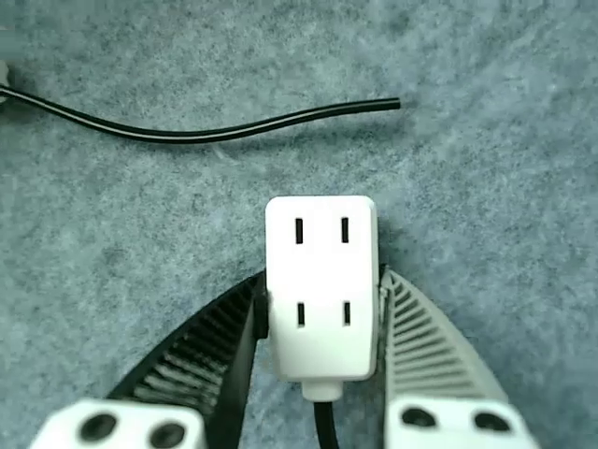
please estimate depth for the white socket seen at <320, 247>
Around 4.5 in.

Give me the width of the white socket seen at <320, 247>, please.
Around 1.2 in, I'd say.

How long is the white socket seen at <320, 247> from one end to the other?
2.3 in end to end.

